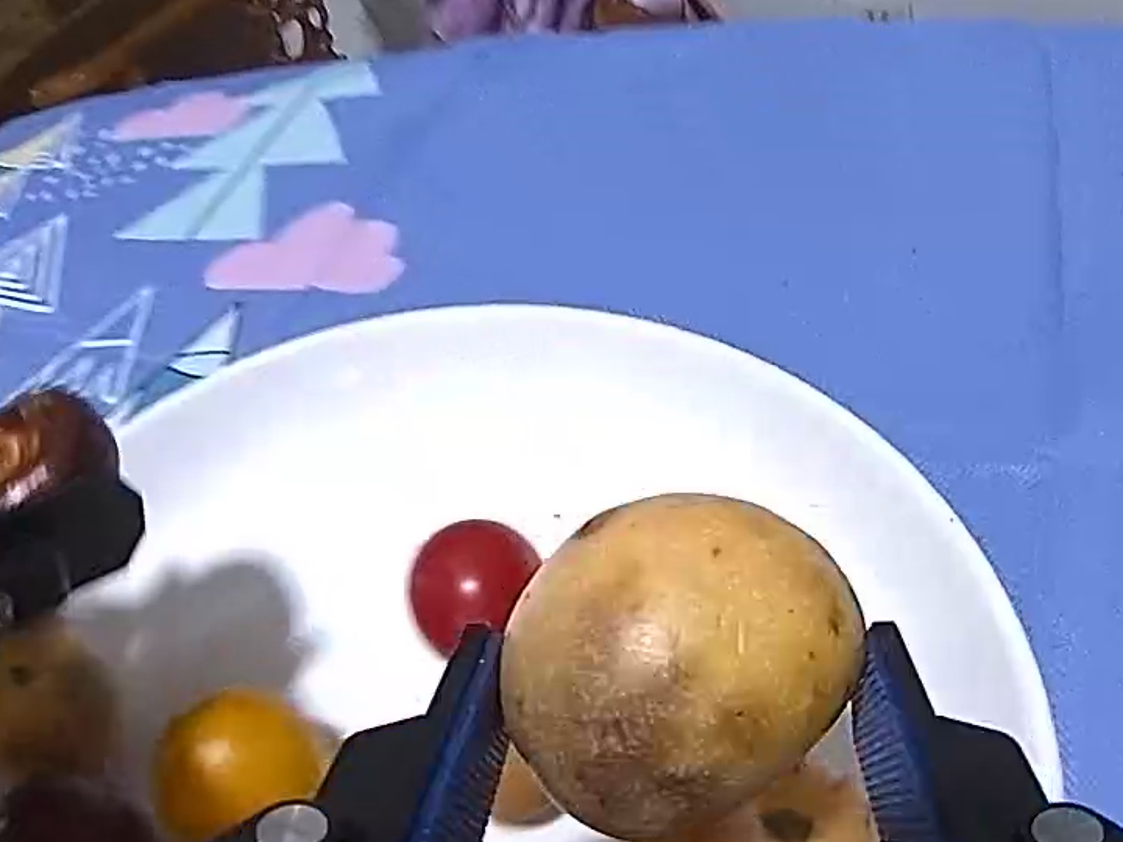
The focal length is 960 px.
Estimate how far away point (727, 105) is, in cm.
36.6
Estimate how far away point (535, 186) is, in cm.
34.4
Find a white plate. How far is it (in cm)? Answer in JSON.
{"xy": [292, 477], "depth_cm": 24.1}
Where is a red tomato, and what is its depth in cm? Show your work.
Location: (474, 569)
Edges: (430, 643), (498, 523)
Apparent span = sqrt((498 - 430)^2 + (643 - 523)^2) = 138 px
Real span ≈ 2.9 cm
Depth = focal length * real span / apparent span = 960 * 2.9 / 138 = 20.2 cm
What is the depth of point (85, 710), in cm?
17.7
